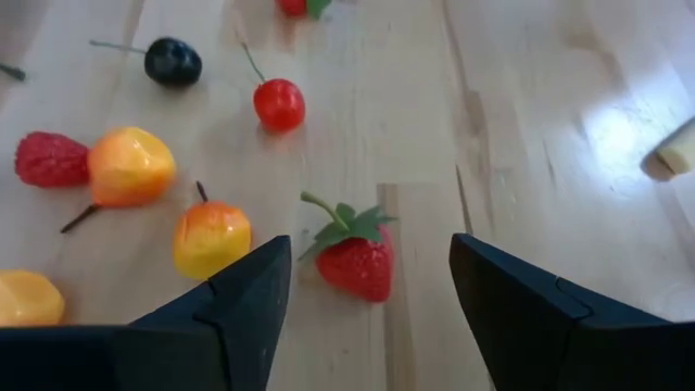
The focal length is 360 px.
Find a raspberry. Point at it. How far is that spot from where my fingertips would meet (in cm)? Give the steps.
Where the fingertips would meet: at (380, 253), depth ≈ 10.9 cm
Raspberry: at (49, 159), depth ≈ 13.9 cm
Ahead = object depth - fingertip depth = 13.9 - 10.9 = 3.0 cm
Right of the fingertips ≈ -12.8 cm
Down from the fingertips ≈ -3.2 cm
Distance = √(ahead² + right² + down²) = √(3.0² + (-12.8)² + (-3.2)²) = 13.5 cm
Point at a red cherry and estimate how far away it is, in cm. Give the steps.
Position in the image: (279, 104)
Edges: (271, 79), (288, 131)
Span in pixels = √((288 - 271)² + (131 - 79)²) = 55 px
Physical span ≈ 2.6 cm
Distance from the camera = focal length · physical span / span in pixels = 360 · 2.6 / 55 = 17.0 cm
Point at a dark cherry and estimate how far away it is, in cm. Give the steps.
Position in the image: (172, 61)
Edges: (172, 37), (172, 86)
Span in pixels = 86 - 37 = 49 px
Physical span ≈ 2.4 cm
Distance from the camera = focal length · physical span / span in pixels = 360 · 2.4 / 49 = 17.6 cm
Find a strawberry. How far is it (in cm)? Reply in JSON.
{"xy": [357, 261], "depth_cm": 13.1}
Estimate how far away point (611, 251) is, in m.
0.18
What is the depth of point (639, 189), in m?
0.20
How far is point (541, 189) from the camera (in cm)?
18.7
